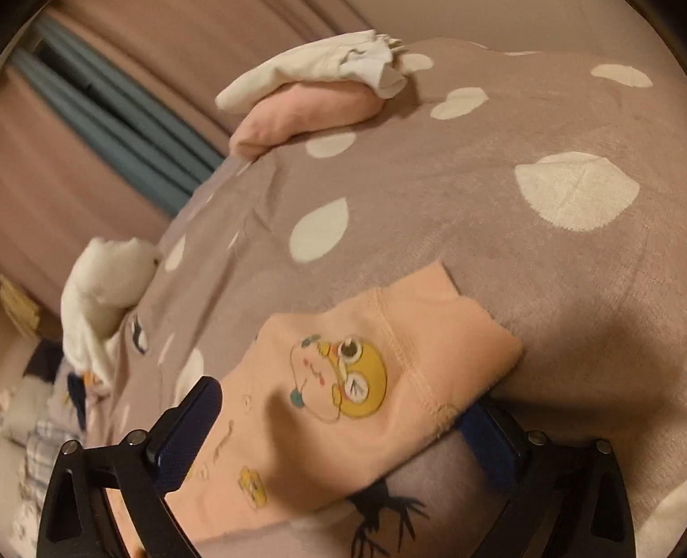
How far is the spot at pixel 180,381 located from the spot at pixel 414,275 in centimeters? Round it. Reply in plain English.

It's about 25 centimeters.

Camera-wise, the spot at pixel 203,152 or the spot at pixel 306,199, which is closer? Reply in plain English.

The nearer one is the spot at pixel 306,199.

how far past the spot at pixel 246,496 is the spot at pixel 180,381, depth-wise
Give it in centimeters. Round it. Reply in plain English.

About 13 centimeters.

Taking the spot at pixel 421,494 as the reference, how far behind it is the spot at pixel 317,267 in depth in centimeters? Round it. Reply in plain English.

Depth difference is 12 centimeters.

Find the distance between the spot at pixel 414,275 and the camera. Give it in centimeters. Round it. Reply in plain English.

12 centimeters.

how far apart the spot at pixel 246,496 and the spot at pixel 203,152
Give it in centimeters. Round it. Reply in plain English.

117 centimeters or so.

